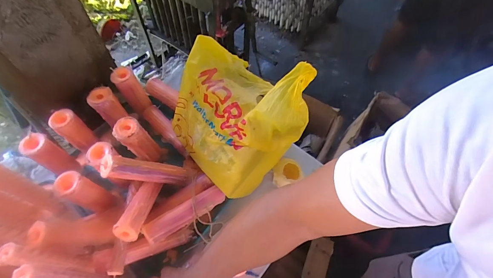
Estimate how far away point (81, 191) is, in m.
0.59
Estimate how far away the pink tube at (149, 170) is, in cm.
62.9
